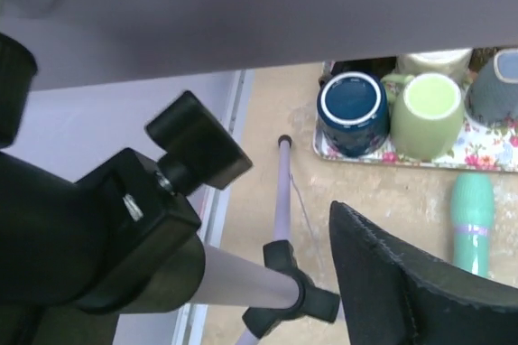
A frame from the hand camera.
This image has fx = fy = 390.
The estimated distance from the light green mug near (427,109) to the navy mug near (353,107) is 8.2 centimetres.
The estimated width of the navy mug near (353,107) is 8.0 centimetres.
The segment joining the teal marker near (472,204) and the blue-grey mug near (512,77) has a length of 14.4 centimetres.
